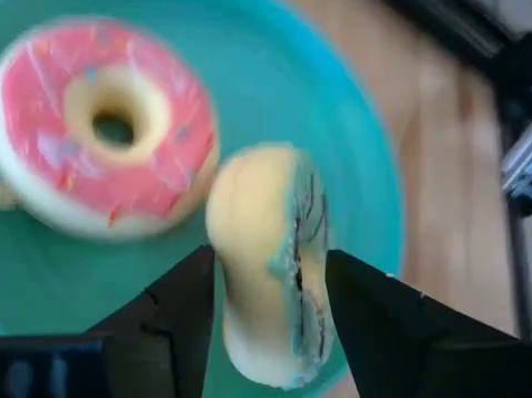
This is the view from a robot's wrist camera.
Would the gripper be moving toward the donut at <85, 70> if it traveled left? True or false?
True.
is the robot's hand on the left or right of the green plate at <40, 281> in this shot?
Right.
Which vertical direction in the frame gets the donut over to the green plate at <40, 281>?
Down.
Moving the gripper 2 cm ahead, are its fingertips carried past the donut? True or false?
False.
